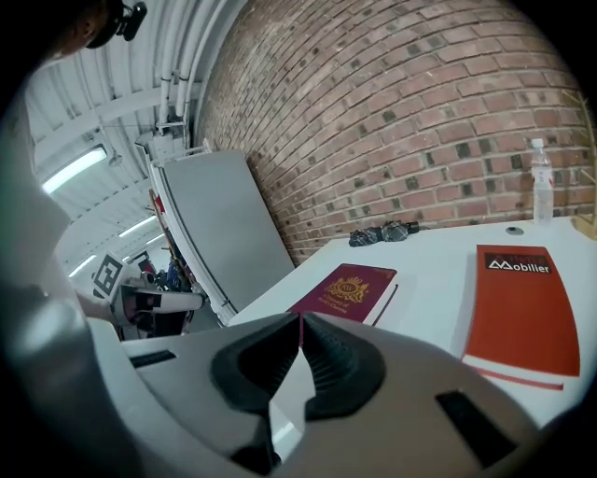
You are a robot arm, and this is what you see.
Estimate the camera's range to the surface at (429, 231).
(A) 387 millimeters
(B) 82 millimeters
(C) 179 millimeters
A
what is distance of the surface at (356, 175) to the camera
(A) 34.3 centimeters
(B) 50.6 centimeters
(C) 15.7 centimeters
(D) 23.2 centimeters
B
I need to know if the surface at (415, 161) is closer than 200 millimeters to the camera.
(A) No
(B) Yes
A
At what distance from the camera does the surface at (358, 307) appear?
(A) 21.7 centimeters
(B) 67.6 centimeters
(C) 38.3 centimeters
A
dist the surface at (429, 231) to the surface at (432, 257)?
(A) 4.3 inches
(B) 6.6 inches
B
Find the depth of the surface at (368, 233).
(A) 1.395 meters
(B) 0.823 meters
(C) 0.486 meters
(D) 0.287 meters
C
